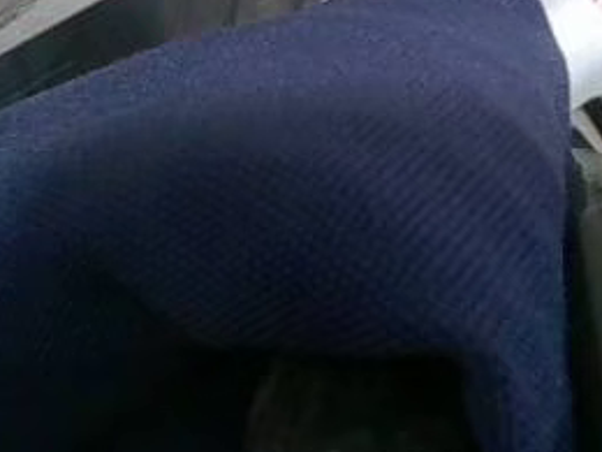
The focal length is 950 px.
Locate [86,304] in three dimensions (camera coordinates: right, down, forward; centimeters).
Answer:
(-1.7, 0.6, 7.7)

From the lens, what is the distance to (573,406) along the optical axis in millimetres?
60

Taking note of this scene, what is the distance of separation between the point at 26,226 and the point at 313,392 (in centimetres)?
2.8

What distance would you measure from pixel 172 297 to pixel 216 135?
1.2 cm

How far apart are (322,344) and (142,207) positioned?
0.054 ft

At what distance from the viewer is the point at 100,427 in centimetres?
9.0

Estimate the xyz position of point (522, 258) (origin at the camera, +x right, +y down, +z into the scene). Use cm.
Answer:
(1.4, 0.2, 6.0)

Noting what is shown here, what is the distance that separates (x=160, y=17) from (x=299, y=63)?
10.56 inches

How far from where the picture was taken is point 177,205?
0.215 ft

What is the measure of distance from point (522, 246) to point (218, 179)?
20 mm

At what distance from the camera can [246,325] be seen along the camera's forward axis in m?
0.07

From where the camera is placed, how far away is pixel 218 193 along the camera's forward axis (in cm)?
6.3

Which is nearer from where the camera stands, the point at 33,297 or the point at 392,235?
the point at 392,235

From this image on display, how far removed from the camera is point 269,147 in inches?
2.45

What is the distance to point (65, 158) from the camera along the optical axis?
0.247 feet

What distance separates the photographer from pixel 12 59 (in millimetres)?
269

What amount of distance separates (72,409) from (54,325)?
11 mm

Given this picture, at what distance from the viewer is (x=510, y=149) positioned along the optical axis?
0.210 ft

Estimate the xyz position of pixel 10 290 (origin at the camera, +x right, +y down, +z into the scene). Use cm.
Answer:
(-2.3, 0.5, 8.0)
